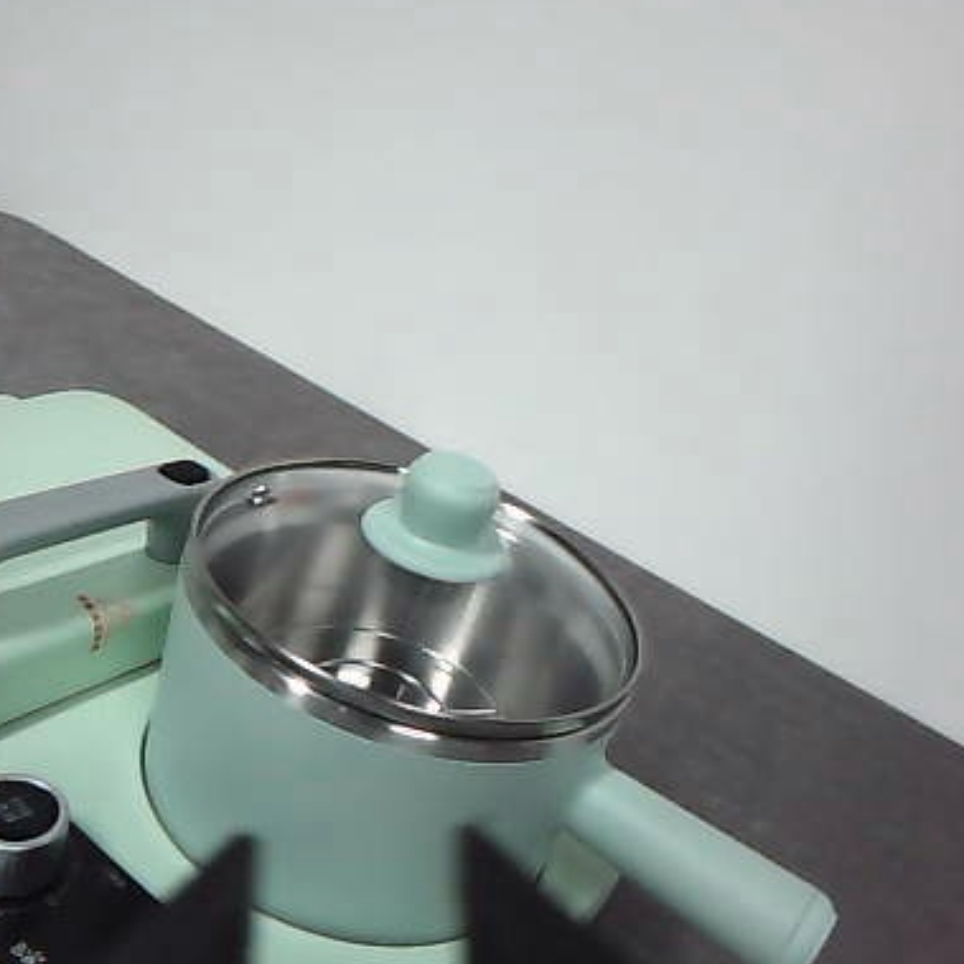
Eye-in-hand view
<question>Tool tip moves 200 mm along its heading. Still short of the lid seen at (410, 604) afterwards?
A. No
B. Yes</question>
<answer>B.</answer>
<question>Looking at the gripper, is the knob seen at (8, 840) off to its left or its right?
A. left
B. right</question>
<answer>A.</answer>
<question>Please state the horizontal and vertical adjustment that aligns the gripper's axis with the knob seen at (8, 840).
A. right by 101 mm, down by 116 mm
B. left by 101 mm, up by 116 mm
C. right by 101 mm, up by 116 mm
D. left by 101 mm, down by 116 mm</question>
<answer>D.</answer>
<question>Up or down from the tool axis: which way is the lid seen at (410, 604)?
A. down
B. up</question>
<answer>A.</answer>
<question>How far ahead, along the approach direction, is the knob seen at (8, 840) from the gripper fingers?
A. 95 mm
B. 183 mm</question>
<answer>B.</answer>
